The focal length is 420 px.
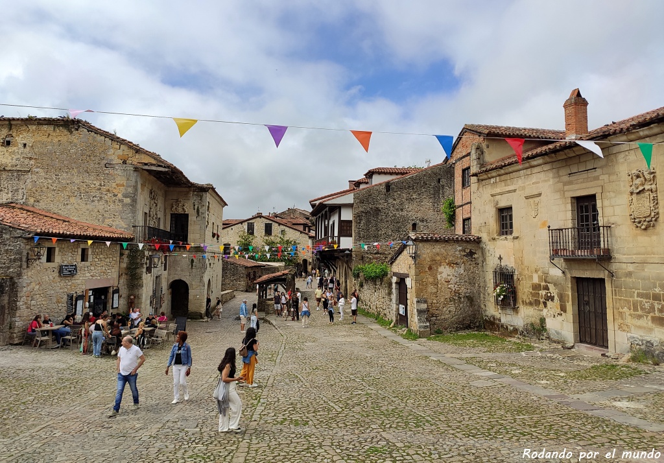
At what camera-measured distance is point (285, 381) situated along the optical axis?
9.98 meters

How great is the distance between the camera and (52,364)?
1129 centimetres

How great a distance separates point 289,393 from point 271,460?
10.9 feet

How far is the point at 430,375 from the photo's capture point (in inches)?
416

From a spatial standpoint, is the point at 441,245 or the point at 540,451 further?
the point at 441,245

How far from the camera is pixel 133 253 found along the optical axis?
18.6 meters

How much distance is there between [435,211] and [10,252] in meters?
23.1

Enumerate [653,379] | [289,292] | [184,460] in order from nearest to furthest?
[184,460] < [653,379] < [289,292]

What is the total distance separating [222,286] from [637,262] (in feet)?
115

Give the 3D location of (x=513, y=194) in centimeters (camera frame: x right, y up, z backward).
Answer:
(675, 136, -1570)

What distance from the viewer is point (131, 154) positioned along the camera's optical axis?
62.8ft

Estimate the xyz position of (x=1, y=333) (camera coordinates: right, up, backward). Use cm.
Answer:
(-973, -301, -1245)

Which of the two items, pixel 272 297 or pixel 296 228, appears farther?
pixel 296 228

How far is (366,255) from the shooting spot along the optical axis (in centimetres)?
2855

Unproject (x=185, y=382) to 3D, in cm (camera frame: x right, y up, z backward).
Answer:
(-283, -292, -818)

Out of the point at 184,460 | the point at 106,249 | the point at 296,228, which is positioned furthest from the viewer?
the point at 296,228

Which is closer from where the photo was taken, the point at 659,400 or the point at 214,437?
the point at 214,437

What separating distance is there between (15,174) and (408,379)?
62.5ft

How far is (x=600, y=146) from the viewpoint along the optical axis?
1216 cm

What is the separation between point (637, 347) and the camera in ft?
37.1

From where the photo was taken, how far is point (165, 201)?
24.7 metres

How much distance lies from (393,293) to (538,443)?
1339cm

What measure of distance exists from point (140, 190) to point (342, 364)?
13197 millimetres
